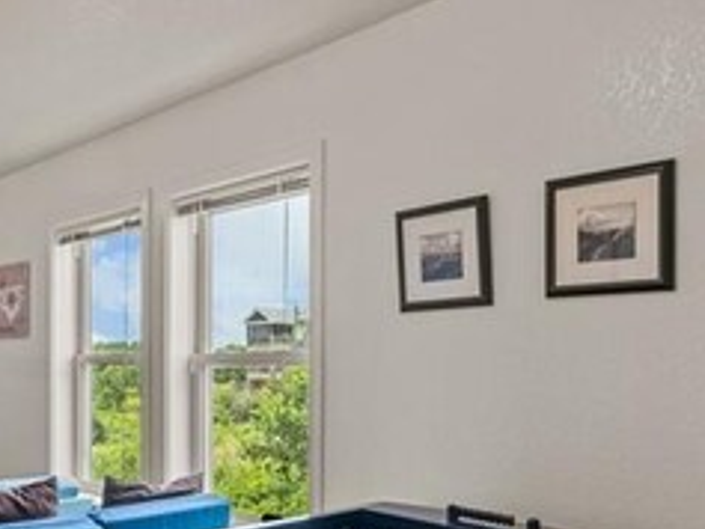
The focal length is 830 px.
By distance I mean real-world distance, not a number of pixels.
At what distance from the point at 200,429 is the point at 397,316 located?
1.27 metres

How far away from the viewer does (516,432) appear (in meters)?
2.41

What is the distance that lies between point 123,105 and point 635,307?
7.47 feet

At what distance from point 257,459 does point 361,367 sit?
779 mm

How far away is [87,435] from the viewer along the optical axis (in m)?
4.14

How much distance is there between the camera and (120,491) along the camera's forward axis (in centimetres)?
298

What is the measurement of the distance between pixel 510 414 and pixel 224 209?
5.18ft

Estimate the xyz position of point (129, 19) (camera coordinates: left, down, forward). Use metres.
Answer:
(0.73, -0.77, 2.73)

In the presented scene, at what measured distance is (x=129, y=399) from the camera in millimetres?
3891

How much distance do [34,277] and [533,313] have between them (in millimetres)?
3005

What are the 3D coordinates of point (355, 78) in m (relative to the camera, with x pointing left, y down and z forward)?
(0.02, -0.60, 2.94)

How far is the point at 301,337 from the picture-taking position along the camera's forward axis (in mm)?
3132

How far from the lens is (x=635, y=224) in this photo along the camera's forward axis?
7.44 ft

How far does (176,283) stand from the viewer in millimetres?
3602

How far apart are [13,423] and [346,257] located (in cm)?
264

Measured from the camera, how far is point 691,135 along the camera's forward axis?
2.22 meters

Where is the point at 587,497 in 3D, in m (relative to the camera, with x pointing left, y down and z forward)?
(-0.62, 0.64, 2.26)

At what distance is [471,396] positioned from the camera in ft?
8.27
